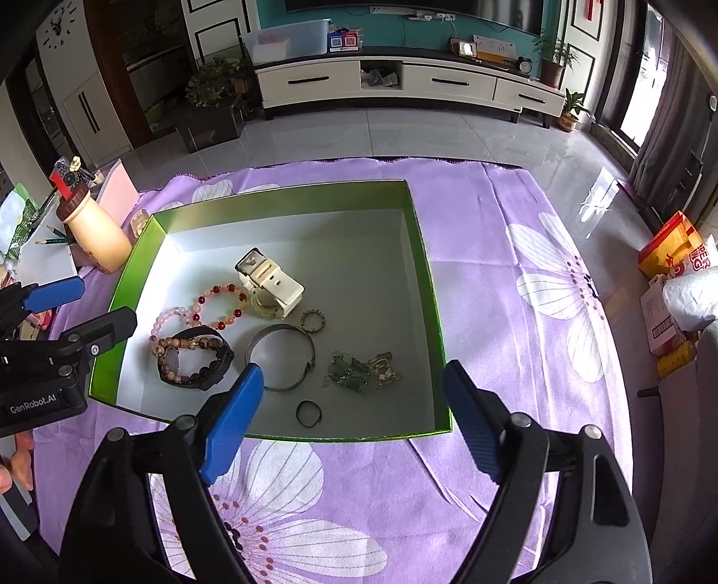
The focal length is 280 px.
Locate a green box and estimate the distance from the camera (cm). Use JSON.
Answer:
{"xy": [422, 269], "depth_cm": 19.1}

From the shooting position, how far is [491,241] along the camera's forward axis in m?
0.283

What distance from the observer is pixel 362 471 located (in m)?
0.176

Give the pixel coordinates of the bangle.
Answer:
(280, 355)

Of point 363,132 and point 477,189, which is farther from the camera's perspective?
point 363,132

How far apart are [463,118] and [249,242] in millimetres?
1687

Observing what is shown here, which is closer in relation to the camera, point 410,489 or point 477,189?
point 410,489

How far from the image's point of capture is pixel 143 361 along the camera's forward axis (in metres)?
0.216

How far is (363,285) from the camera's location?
0.845 feet

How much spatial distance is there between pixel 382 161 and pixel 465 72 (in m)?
1.470

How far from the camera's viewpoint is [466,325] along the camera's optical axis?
9.17 inches

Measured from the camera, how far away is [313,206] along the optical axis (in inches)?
9.89

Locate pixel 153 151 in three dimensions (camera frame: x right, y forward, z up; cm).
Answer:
(-157.6, 152.2, 110.8)

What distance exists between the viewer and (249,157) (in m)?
1.229

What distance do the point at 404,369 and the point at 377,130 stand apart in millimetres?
1408

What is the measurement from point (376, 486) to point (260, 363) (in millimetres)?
139

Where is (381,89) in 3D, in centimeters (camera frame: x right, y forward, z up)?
(15.5, 129.9, 119.0)

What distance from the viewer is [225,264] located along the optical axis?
0.919ft
